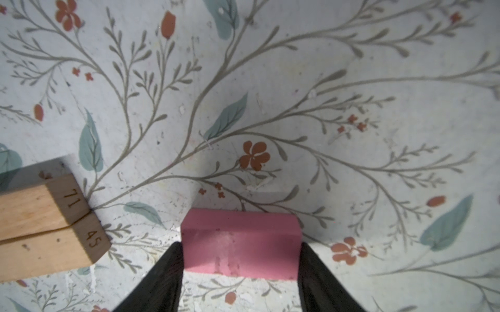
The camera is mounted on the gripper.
| approx. length of the pink bar at <245, 244> | 0.060 m |
| the pink bar at <245, 244> depth | 0.087 m |
